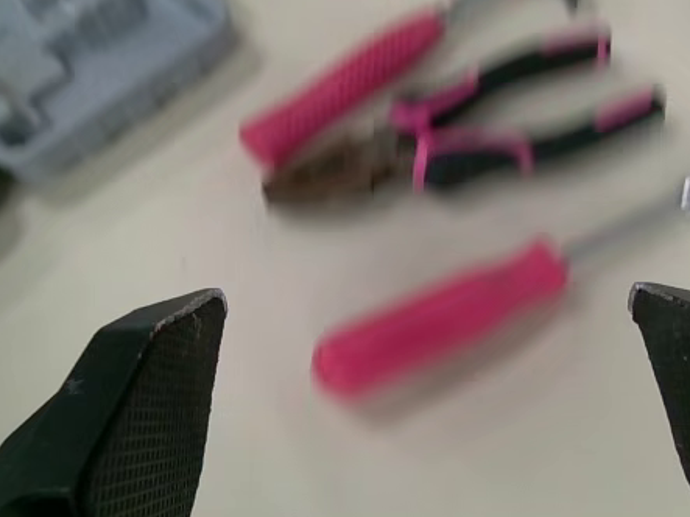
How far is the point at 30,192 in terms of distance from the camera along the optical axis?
0.260m

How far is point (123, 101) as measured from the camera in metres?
0.259

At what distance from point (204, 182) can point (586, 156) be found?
14.8cm

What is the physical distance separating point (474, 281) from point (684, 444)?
0.358 ft

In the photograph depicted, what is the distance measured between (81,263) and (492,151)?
0.525 ft

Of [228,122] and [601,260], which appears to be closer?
[601,260]

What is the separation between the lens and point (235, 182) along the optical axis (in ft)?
0.809

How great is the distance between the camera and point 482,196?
0.222 meters

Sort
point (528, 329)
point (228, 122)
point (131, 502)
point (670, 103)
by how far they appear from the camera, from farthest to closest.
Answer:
point (228, 122) → point (670, 103) → point (528, 329) → point (131, 502)

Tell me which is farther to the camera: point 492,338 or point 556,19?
point 556,19

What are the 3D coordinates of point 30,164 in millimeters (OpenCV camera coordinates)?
(-126, -38, 252)

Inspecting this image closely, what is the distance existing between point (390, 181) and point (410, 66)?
0.062 m

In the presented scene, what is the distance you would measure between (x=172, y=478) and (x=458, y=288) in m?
0.130

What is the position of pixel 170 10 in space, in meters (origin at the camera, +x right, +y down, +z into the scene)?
(-0.085, -0.121, 0.301)

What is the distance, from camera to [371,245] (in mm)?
221

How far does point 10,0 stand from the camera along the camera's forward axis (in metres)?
0.323

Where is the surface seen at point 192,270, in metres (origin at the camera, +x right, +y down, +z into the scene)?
(-0.056, 0.004, 0.229)

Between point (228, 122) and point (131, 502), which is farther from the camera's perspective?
point (228, 122)

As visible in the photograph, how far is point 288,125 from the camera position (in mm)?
244

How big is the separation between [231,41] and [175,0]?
4.7 cm

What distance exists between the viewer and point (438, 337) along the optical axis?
0.603 feet

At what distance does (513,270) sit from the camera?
0.628 feet

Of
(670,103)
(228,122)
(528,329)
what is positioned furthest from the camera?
(228,122)
